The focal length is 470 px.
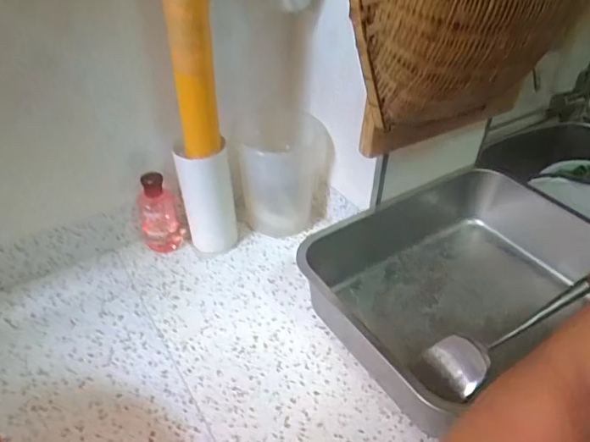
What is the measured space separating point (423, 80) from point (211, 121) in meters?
0.28

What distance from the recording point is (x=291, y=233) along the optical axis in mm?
774

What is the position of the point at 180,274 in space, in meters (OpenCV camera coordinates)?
(-0.167, 0.079, 0.695)

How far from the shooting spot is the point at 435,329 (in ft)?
2.03

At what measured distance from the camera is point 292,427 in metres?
0.53

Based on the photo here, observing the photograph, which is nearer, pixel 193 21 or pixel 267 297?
pixel 193 21

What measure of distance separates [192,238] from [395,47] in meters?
0.43

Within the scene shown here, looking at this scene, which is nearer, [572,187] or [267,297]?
[267,297]

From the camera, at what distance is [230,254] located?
0.73 meters

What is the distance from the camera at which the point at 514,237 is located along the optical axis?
30.51 inches

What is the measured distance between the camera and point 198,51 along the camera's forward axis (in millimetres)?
552

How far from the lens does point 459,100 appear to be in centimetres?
51.9

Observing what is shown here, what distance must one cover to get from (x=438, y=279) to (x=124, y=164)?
18.90 inches

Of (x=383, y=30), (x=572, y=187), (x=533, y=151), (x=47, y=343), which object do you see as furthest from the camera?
(x=533, y=151)

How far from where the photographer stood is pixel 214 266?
28.06 inches

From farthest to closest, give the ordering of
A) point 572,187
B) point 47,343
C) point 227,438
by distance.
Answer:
point 572,187 > point 47,343 > point 227,438

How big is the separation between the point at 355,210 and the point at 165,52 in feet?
1.12

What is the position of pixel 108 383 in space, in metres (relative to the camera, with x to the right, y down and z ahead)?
(-0.220, 0.193, 0.560)

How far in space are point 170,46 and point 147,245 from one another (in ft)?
1.02

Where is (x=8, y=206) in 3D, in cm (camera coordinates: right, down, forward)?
(-36.9, -1.9, 61.0)

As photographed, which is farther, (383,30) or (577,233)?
(577,233)

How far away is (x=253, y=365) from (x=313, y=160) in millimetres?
309

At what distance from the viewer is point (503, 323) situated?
0.64 metres
